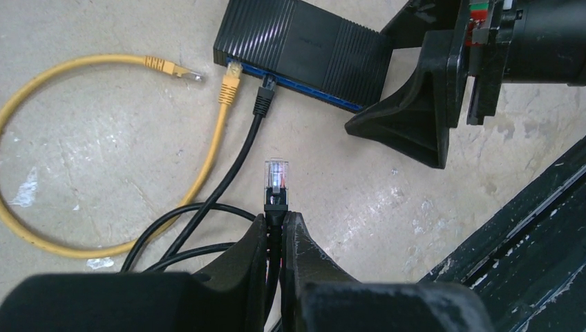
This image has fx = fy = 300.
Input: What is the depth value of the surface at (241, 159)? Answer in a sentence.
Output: Along the camera's viewing axis, the surface at (241, 159) is 23.7 cm out.
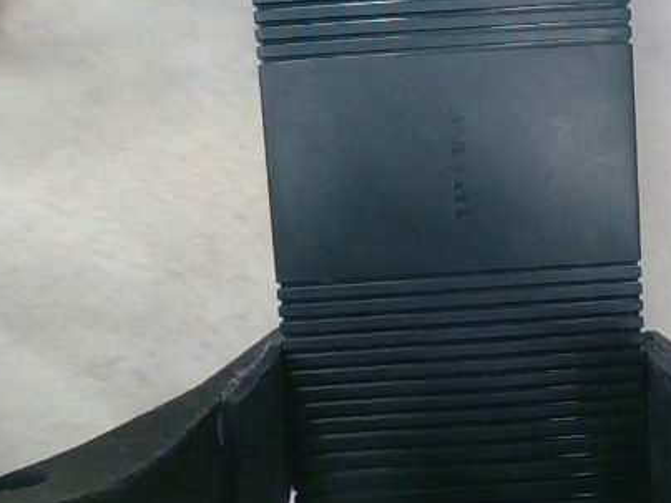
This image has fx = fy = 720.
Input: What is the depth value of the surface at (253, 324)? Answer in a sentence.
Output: Along the camera's viewing axis, the surface at (253, 324) is 20.4 cm out.
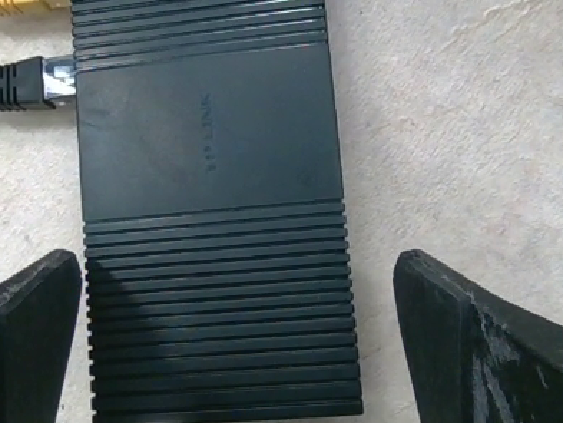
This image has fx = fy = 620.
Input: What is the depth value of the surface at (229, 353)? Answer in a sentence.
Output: Along the camera's viewing axis, the surface at (229, 353) is 15.0 cm out.
